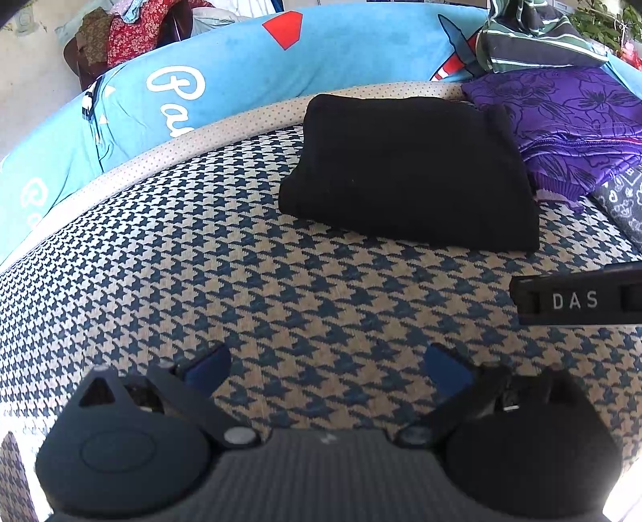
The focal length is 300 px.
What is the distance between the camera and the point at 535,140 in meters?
0.227

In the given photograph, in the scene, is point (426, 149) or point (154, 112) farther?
point (154, 112)

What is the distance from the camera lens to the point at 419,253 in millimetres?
235

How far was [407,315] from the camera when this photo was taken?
205 mm

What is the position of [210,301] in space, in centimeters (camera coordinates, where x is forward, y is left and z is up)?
(23.7, 9.9, -2.1)

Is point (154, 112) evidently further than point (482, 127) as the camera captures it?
Yes

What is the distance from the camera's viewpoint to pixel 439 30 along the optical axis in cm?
35.2

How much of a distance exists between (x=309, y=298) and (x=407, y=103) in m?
0.224

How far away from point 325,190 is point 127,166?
1.082 feet

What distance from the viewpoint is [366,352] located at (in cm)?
19.5

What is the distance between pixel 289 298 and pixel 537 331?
19.1cm

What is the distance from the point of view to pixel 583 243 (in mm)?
210

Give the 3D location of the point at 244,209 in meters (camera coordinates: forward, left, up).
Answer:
(0.289, 0.084, 0.068)

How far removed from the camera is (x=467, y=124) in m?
0.249

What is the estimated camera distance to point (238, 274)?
0.247 meters

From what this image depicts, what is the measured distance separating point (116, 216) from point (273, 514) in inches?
16.46

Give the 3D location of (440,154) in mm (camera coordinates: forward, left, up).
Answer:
(235, -99, 108)

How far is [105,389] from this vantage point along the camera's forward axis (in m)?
0.074

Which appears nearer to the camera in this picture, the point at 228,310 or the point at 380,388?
the point at 380,388

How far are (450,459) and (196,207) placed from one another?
326 mm

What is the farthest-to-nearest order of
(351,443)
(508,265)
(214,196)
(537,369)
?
(214,196)
(508,265)
(537,369)
(351,443)

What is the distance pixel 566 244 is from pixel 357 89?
1.151 feet

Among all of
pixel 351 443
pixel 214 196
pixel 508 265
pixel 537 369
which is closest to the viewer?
pixel 351 443
